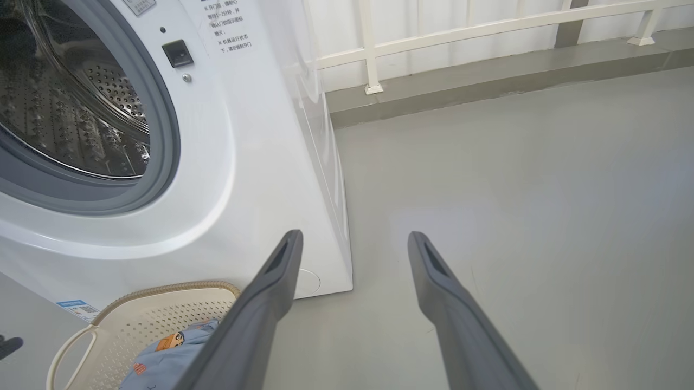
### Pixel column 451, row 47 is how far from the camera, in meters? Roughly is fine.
1.08 m.

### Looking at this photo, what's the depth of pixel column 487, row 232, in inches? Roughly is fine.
It's 22 in away.

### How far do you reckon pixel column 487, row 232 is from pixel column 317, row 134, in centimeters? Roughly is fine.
Looks like 41 cm.

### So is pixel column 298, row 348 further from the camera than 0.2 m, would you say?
Yep.

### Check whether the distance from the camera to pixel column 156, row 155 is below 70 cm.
Yep.

